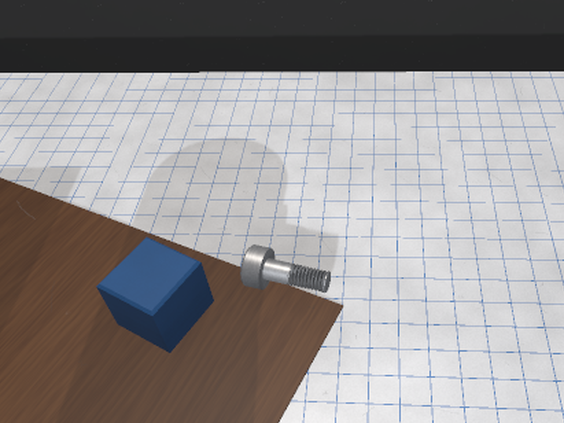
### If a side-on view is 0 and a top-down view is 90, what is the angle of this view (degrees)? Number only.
46

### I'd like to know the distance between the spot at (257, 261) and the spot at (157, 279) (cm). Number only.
5

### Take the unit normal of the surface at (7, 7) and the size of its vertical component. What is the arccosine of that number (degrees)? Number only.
90

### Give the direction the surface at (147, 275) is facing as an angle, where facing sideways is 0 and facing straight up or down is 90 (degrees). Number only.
90

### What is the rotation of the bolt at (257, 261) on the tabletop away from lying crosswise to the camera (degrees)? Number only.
20

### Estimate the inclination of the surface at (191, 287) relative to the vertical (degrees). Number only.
0

